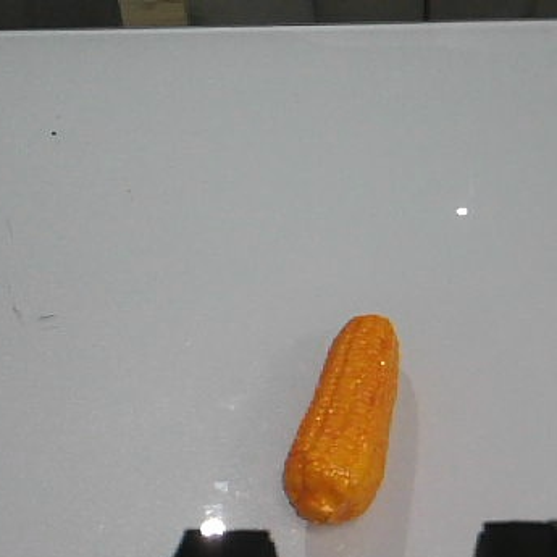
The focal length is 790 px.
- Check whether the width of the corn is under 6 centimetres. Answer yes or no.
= Yes.
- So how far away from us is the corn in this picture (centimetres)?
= 36.8
